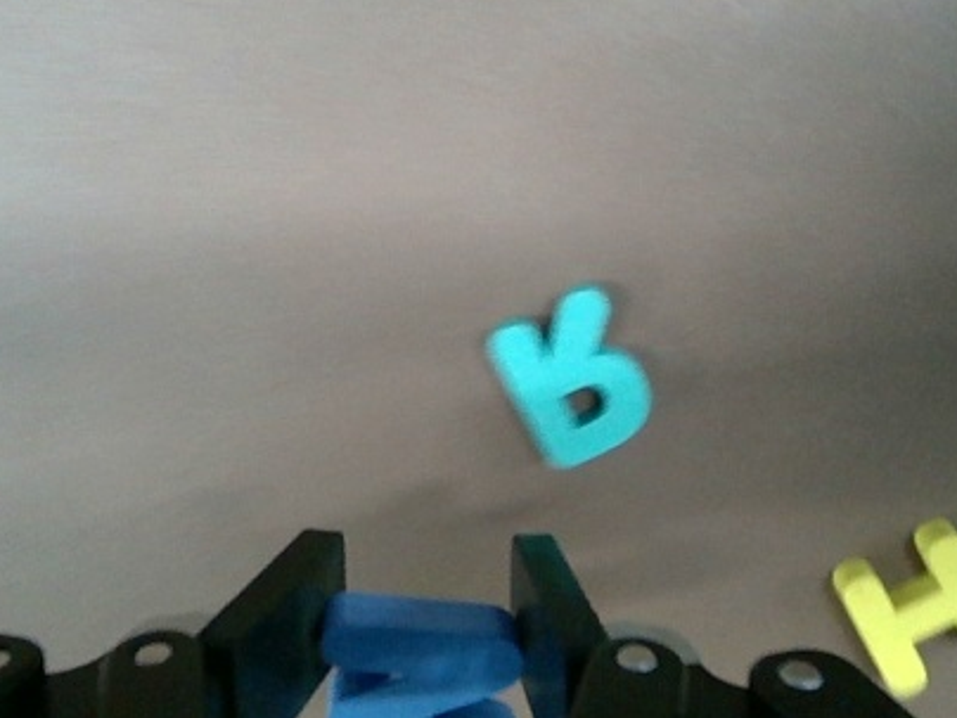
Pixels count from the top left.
the blue foam letter near <541, 373> grip opening: 24 mm
